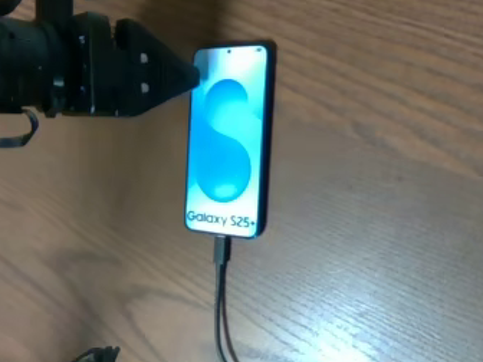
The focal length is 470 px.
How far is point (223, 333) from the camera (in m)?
0.406
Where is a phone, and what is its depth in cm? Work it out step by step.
Position in the image: (235, 92)
Opposite edges: (224, 235), (235, 45)
Span in pixels = sqrt((235 - 224)^2 + (235 - 45)^2) = 190 px
Real span ≈ 15.5 cm
Depth = focal length * real span / span in pixels = 470 * 15.5 / 190 = 38.3 cm
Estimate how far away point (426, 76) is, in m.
0.330
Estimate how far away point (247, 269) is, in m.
0.394
